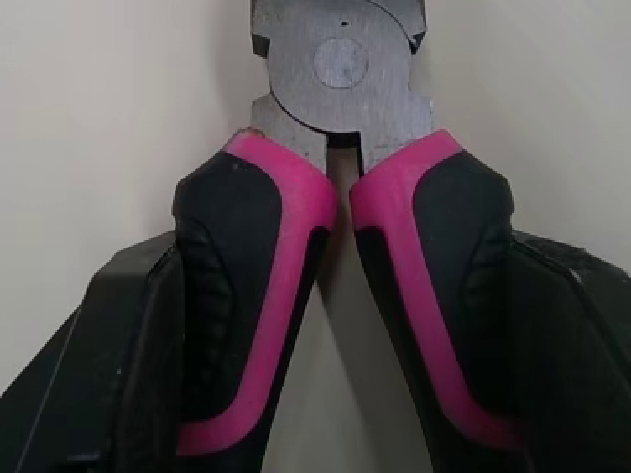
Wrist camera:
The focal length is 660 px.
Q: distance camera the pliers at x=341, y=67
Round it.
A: Around 4 in.
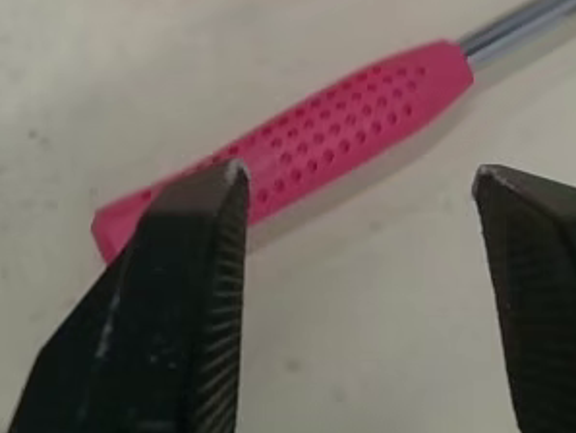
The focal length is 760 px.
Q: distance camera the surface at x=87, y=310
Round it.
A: Around 3 in.
